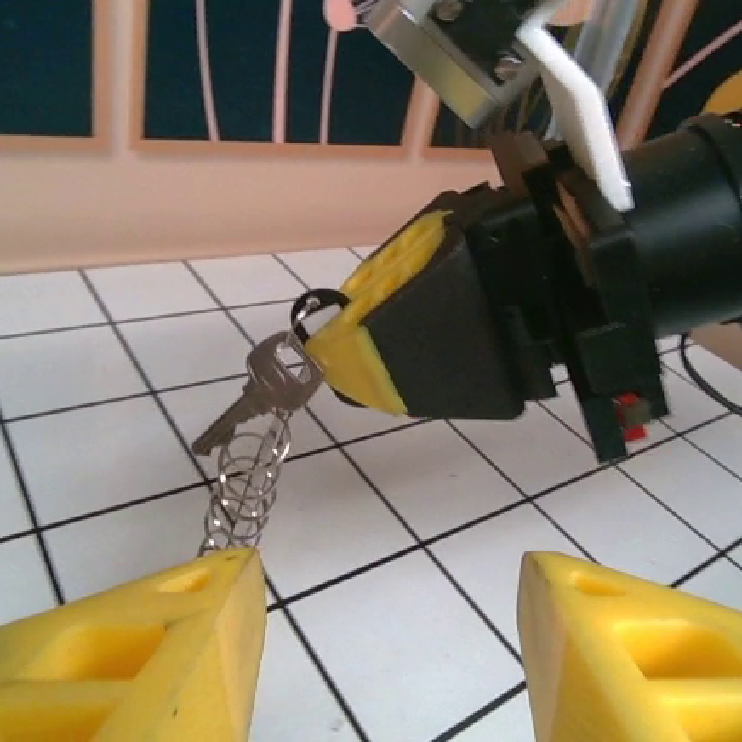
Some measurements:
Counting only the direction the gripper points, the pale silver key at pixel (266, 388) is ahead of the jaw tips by 11.9 centimetres.
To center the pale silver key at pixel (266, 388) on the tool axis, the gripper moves 3.9 centimetres left and 3.9 centimetres down.
